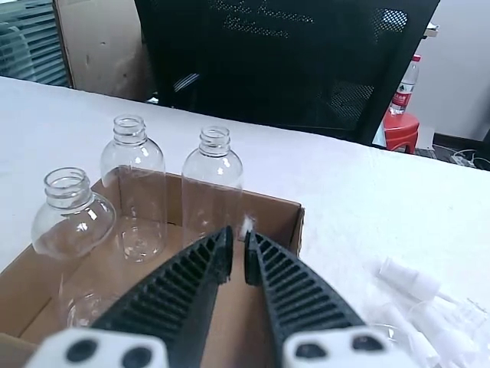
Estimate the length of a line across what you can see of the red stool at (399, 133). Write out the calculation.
Real size: about 14.4 cm
Edges: (398, 147), (402, 114)
Apparent size = sqrt((402 - 398)^2 + (147 - 114)^2) = 33 px
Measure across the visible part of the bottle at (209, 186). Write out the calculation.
Real size: about 4.2 cm
Edges: (182, 186), (242, 186)
Apparent size = 242 - 182 = 60 px
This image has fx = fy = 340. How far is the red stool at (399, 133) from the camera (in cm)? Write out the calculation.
Depth = focal length * real size / apparent size = 340 * 14.4 / 33 = 148.4 cm
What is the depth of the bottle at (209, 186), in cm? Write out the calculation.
Depth = focal length * real size / apparent size = 340 * 4.2 / 60 = 23.8 cm
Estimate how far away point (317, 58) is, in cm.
62.7
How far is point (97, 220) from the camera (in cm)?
17.5
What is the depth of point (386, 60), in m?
0.603
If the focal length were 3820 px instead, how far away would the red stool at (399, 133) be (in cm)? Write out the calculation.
Depth = focal length * real size / apparent size = 3820 * 14.4 / 33 = 1666.9 cm
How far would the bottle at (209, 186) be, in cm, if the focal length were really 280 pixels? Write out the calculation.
Depth = focal length * real size / apparent size = 280 * 4.2 / 60 = 19.6 cm
